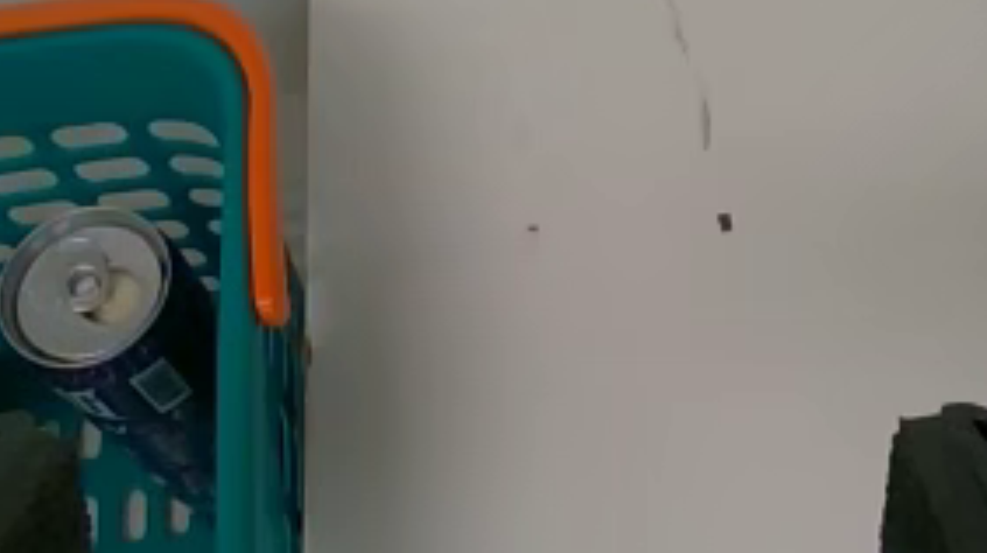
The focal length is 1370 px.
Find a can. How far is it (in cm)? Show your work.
Position in the image: (99, 309)
Edge pixels: (83, 410), (200, 285)
Apparent size = √((200 - 83)² + (410 - 285)²) = 171 px
True size ≈ 5.3 cm
Depth = focal length · true size / apparent size = 1370 · 5.3 / 171 = 42.5 cm
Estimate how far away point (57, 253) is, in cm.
41.3
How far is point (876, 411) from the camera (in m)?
0.380
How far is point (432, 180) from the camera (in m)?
0.426
